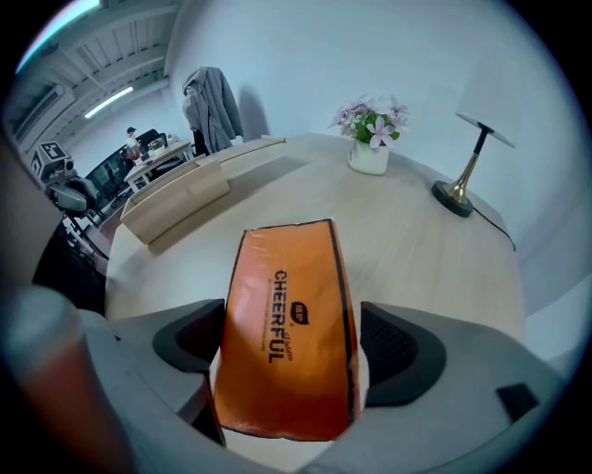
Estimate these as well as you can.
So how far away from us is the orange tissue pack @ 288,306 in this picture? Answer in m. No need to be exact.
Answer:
That's 0.10 m.
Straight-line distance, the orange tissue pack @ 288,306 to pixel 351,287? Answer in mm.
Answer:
It comes to 92 mm.
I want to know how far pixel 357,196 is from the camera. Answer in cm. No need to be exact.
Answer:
Somewhere near 27 cm.
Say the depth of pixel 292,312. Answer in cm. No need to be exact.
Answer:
About 9 cm from the camera.
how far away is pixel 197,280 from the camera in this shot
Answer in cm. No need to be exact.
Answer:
About 17 cm from the camera.
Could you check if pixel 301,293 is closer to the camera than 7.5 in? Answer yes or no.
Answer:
Yes
